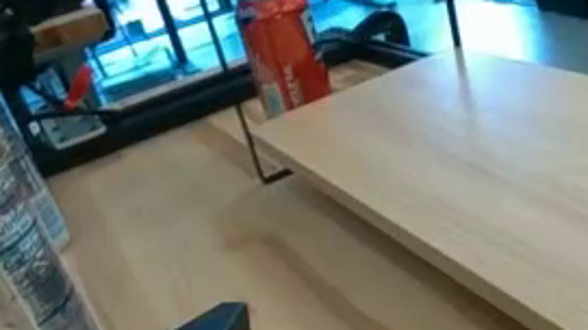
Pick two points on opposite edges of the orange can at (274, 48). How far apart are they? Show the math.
True size ≈ 5.6 cm
Edge pixels: (249, 56), (313, 38)
Size in the image = √((313 − 249)² + (56 − 38)²) = 66 px
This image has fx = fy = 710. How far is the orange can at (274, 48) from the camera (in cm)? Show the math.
Distance = focal length × true size / size in the image = 710 × 5.6 / 66 = 60.2 cm
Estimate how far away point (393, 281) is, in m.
0.368
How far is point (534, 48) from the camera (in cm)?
278.8
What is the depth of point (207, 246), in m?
0.436
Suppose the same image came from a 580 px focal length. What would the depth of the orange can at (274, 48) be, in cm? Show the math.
Distance = focal length × true size / size in the image = 580 × 5.6 / 66 = 49.2 cm
